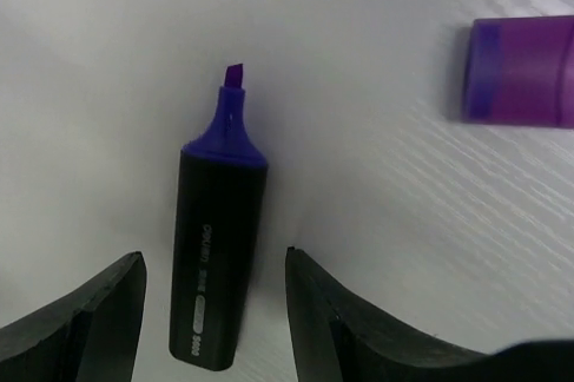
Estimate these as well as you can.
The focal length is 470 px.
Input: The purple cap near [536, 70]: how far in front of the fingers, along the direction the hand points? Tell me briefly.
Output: Looks like 9 millimeters.
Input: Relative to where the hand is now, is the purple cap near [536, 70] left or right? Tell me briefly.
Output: I'd say right.
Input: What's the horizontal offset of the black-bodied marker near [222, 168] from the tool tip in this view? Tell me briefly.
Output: Probably 3 millimeters to the right.
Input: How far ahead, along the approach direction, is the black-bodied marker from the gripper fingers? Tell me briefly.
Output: Looks like 13 millimeters.
